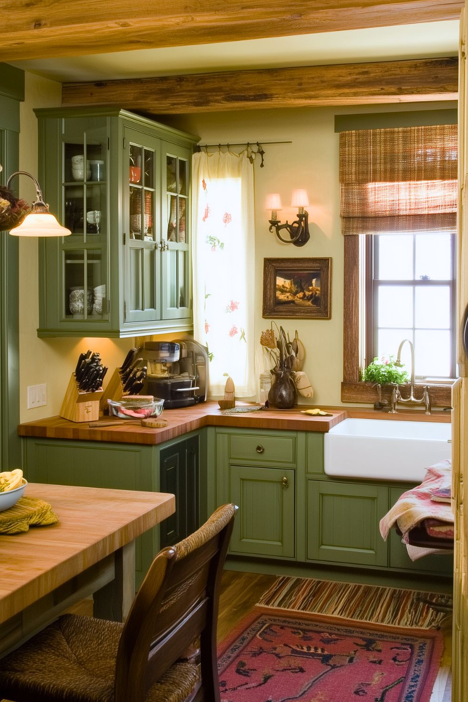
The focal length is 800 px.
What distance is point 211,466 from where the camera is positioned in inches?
181

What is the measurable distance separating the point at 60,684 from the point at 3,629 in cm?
20

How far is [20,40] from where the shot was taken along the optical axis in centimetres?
305

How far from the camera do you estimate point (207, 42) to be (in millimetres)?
3136

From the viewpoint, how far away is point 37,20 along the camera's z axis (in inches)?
116

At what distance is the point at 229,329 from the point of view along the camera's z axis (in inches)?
199

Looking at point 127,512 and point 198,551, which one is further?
point 127,512

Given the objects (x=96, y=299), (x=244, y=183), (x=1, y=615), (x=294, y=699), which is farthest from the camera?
(x=244, y=183)

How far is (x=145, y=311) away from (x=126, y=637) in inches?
110

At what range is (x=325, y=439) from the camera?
4.33m

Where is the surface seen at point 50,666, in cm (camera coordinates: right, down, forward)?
(-48, 82, 209)

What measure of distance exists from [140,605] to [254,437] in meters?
2.72

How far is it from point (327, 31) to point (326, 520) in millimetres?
2553

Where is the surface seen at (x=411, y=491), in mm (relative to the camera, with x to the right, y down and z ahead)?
(794, 626, 3614)

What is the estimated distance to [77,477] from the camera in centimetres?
418

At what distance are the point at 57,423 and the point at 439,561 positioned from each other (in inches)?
83.4

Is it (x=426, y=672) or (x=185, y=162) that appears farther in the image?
(x=185, y=162)

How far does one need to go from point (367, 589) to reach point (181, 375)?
5.34ft

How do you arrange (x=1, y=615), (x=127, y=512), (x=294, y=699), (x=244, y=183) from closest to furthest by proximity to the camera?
1. (x=1, y=615)
2. (x=127, y=512)
3. (x=294, y=699)
4. (x=244, y=183)

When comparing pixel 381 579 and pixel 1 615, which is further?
pixel 381 579

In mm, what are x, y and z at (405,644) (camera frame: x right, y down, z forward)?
(767, 1314, 3641)

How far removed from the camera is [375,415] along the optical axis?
15.4 feet

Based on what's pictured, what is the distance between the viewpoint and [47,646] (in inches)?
87.2
